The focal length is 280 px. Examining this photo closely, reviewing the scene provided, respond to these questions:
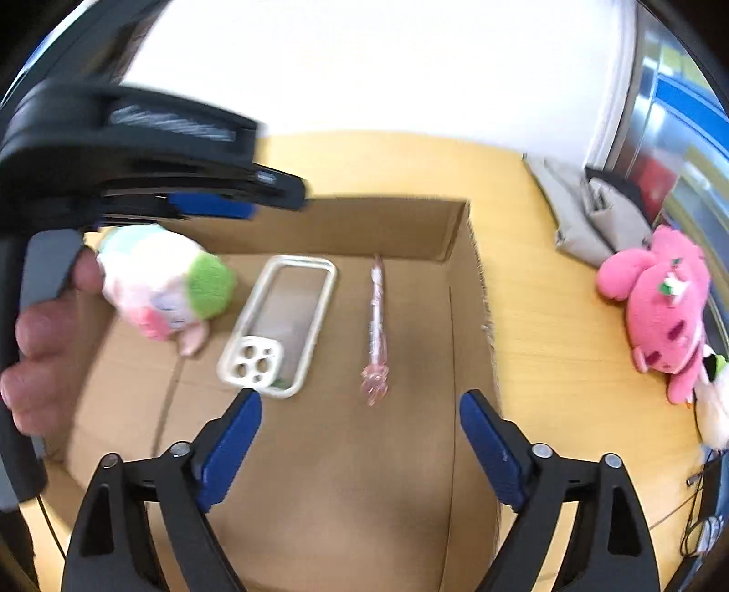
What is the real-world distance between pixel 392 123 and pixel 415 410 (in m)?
0.64

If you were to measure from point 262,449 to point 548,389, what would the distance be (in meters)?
0.26

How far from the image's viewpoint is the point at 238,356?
0.23 metres

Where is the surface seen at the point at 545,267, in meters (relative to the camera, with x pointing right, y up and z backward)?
(0.240, 0.061, -0.301)

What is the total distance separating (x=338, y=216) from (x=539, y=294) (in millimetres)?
241

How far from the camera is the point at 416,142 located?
521 mm

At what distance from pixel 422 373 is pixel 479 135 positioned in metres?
0.62

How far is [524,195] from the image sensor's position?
1.318 feet

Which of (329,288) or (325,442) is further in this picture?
(329,288)

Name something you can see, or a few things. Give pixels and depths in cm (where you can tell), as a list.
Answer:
- pink pen [377, 328]: 24.3 cm
- small pastel plush [164, 283]: 20.9 cm
- pink plush toy [661, 301]
- white phone case [278, 319]: 25.4 cm
- open cardboard box [460, 273]: 24.1 cm
- grey pouch [588, 219]: 31.2 cm

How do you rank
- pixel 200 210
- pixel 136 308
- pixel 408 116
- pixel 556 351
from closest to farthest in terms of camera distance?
pixel 200 210, pixel 136 308, pixel 556 351, pixel 408 116

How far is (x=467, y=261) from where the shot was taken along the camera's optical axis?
226 mm

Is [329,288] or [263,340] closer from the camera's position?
[263,340]

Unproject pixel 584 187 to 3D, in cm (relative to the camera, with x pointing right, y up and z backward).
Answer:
(40.6, 22.9, -34.3)

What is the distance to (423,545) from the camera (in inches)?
5.71

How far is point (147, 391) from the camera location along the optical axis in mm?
213

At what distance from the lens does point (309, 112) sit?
55.3 cm

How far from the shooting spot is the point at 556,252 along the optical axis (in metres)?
0.32
